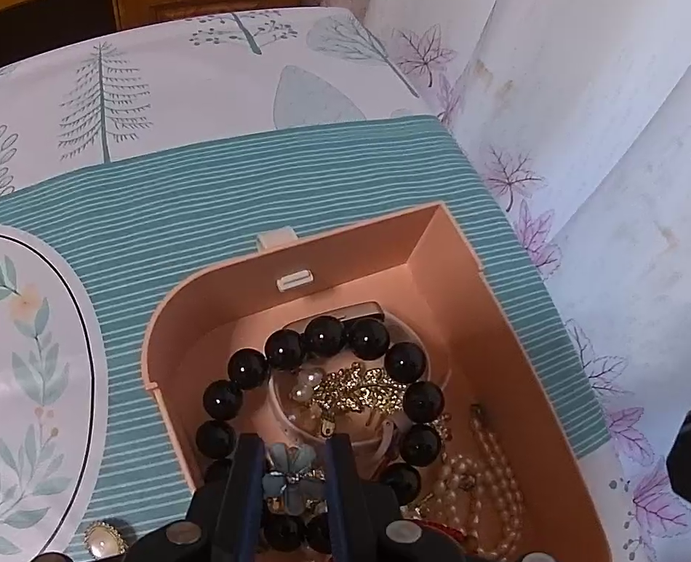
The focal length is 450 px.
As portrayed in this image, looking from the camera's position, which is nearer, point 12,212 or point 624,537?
point 624,537

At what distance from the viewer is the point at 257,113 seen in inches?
10.41

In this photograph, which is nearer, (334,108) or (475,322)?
(475,322)

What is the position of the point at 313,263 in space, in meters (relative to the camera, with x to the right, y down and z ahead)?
(-0.013, -0.007, 0.180)

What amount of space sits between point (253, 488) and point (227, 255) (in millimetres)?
136

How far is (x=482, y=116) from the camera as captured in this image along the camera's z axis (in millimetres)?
415

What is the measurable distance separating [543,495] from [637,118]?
26.9cm

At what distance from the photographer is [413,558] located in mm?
69

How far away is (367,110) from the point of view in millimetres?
286

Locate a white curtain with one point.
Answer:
(671,85)

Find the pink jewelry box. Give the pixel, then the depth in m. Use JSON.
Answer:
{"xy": [548, 418], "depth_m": 0.154}

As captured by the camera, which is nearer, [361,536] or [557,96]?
[361,536]

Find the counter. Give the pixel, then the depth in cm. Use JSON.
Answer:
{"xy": [176, 174], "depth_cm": 23.0}

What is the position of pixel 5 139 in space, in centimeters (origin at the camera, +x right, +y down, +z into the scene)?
(-22.0, -10.2, 22.3)

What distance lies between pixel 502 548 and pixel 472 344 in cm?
9.4

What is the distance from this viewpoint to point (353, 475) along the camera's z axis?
98 millimetres

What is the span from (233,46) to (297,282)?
0.743 ft

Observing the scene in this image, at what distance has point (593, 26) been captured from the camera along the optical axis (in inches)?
10.84

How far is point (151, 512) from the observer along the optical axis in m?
0.147

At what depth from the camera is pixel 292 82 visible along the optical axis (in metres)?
0.287
